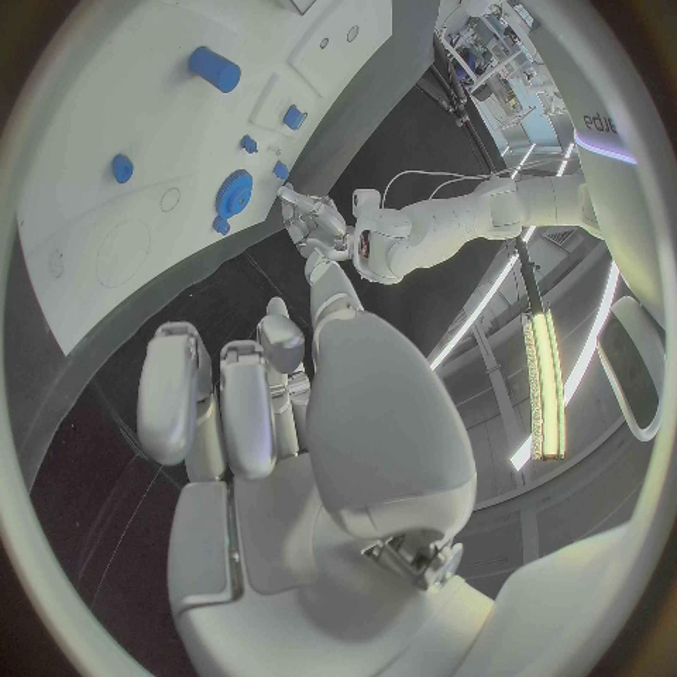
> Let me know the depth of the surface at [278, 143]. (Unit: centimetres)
22.0 centimetres or so.
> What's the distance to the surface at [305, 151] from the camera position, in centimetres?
It's 30.5 centimetres away.
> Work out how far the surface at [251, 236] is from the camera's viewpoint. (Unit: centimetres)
About 39.4 centimetres.
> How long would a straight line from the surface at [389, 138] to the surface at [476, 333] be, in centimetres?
My estimate is 281.7 centimetres.
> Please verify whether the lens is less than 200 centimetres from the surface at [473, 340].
No
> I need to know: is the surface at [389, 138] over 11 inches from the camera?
Yes
